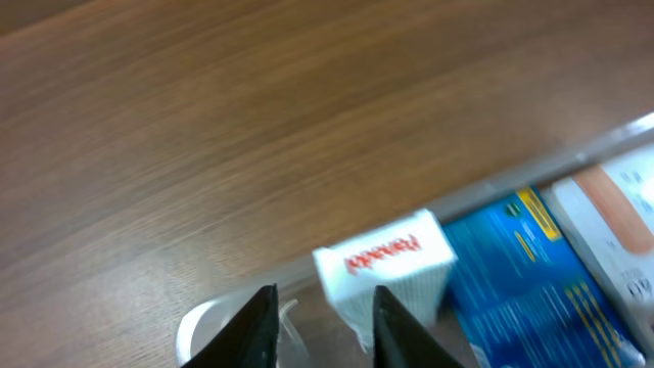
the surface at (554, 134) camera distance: 0.258 meters.
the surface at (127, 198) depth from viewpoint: 0.282 meters.
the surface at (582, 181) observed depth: 0.200 meters.
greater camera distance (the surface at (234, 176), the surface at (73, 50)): The surface at (73, 50).
